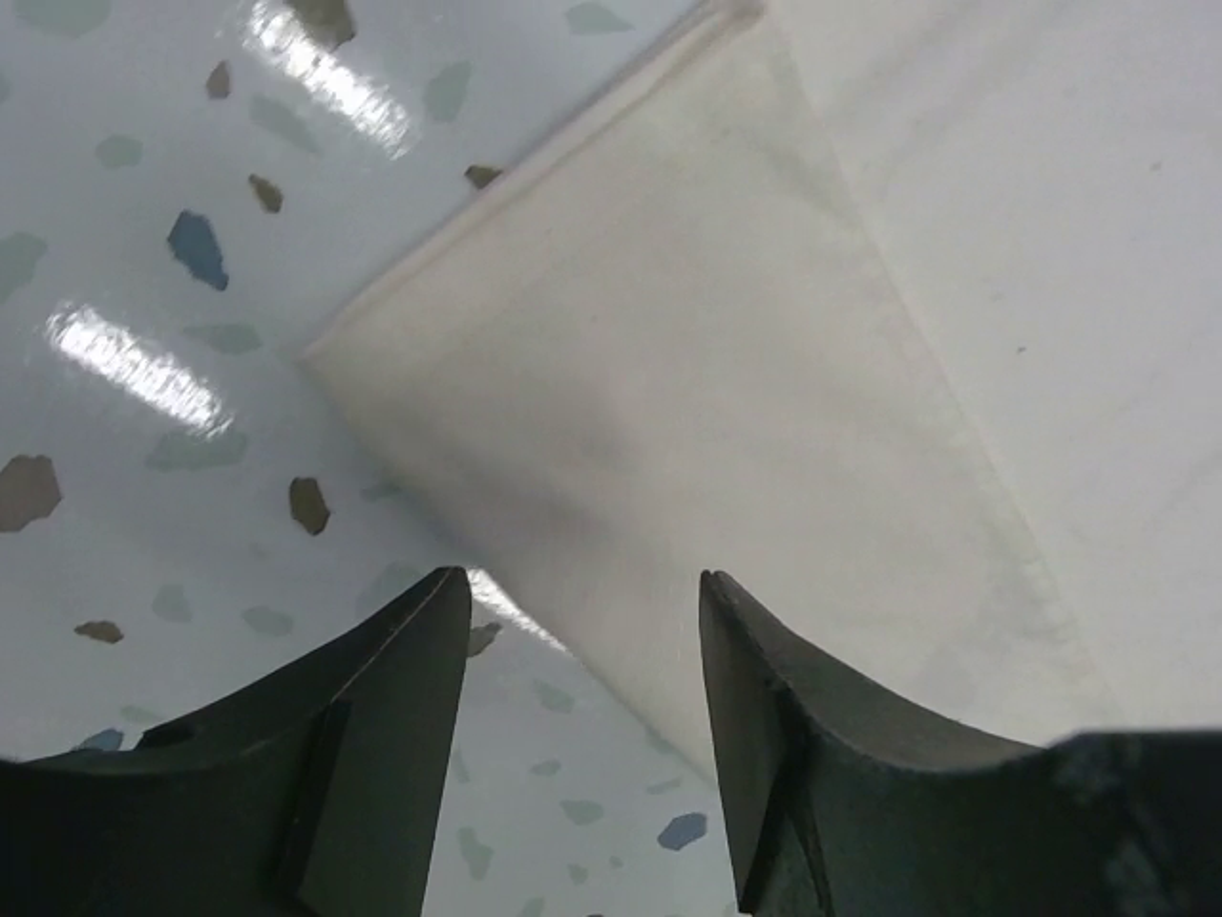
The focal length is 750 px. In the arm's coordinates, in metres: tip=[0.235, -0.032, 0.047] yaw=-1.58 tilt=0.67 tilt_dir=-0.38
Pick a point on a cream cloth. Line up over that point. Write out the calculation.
Cream cloth: at (652, 371)
Spot straight below the gripper: (544, 528)
Gap right in the picture ≈ 0.028 m
Gap up in the picture ≈ 0.039 m
Picture right, in the arm's axes = (cos(yaw), sin(yaw)) = (cos(-1.58), sin(-1.58)) = (-0.009, -1.000)
Picture up, in the arm's axes = (-sin(yaw), cos(yaw)) = (1.000, -0.009)
Move = gap right · picture right + gap up · picture up = 0.028 · (-0.009, -1.000) + 0.039 · (1.000, -0.009) = (0.039, -0.028) m
Target = tip + move = (0.235, -0.032) + (0.039, -0.028) = (0.274, -0.060) m
Length of the move = √(0.039² + (-0.028)²) = 0.048 m
Lined up before moving (within 0.02 m)? 0.048 ≥ 0.02, so no
